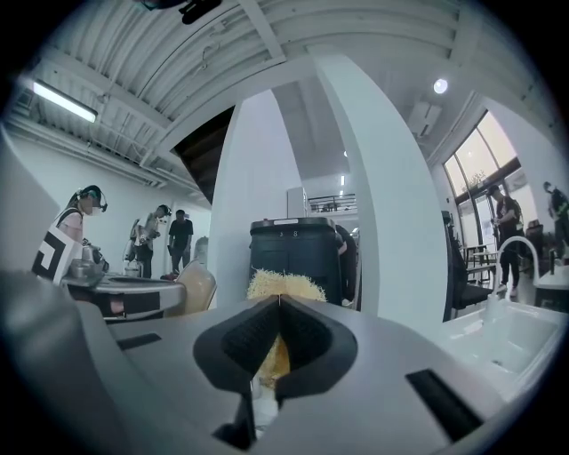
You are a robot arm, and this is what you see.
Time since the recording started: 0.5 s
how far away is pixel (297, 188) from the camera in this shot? about 6.7 feet
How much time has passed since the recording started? 0.5 s
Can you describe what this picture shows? A fisheye view from a gripper shows a bright white room with several people standing around, a white sink on the right and a large dark container in the middle.
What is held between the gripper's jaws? A yellowish, bristly item
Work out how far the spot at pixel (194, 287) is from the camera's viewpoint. about 0.5 feet
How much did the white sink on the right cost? I can't tell the sink's price from a photo.
